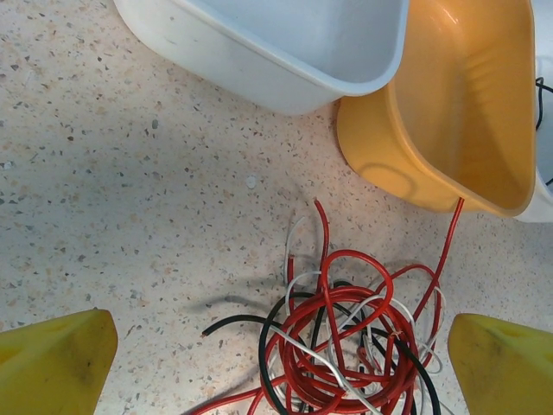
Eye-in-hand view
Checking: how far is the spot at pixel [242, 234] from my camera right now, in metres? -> 0.199 metres.
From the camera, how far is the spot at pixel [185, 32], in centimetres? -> 15.2 centimetres.
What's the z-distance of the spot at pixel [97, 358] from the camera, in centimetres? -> 8.6 centimetres.
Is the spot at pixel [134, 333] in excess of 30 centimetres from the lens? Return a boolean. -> False
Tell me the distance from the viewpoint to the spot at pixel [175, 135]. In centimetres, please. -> 18.7 centimetres.
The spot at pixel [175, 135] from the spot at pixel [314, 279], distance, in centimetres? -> 12.5 centimetres.
